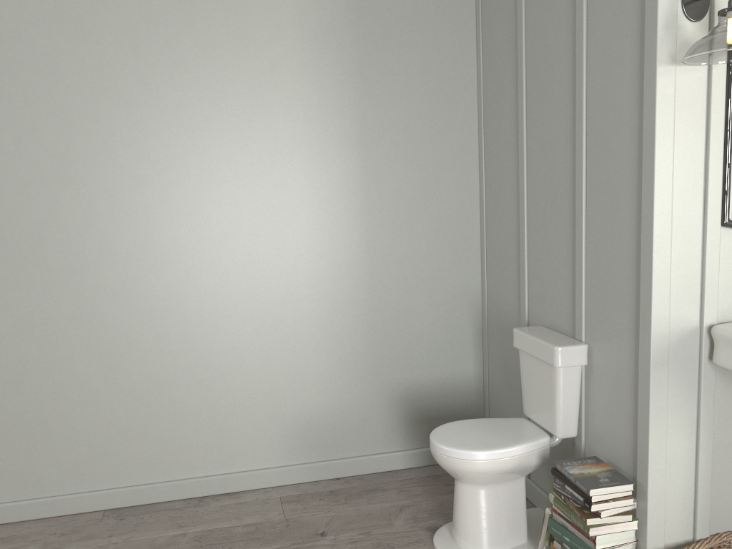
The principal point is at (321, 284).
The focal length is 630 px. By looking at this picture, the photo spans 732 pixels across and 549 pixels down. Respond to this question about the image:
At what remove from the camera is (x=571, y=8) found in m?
2.11

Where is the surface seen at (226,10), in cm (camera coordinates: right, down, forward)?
(-40, -114, 262)

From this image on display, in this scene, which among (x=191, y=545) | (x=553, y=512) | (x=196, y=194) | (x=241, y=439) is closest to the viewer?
(x=553, y=512)

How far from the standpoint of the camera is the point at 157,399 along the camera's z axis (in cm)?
280

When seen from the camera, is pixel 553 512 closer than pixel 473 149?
Yes

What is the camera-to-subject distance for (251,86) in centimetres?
268

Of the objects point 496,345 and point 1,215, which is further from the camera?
point 496,345

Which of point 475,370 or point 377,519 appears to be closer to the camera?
point 377,519

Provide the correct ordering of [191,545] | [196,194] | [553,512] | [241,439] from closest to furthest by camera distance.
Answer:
[553,512] → [191,545] → [196,194] → [241,439]

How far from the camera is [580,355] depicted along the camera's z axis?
2.16 meters

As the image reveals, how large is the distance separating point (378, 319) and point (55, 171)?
1.53m

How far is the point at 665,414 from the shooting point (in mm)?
1885

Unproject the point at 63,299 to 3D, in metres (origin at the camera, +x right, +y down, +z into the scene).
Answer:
(-1.09, 0.06, 2.67)

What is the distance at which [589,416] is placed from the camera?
86.9 inches

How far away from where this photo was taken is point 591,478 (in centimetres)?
197

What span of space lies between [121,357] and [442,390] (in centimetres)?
149

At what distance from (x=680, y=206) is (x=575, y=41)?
0.67 metres

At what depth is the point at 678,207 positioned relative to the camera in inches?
71.1

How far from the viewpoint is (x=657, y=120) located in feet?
5.73

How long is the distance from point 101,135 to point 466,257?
1698 mm

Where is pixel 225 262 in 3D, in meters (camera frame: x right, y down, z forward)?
(-0.42, -0.10, 2.77)

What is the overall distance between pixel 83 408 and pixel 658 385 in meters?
2.22

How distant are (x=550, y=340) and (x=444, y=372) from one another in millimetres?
855
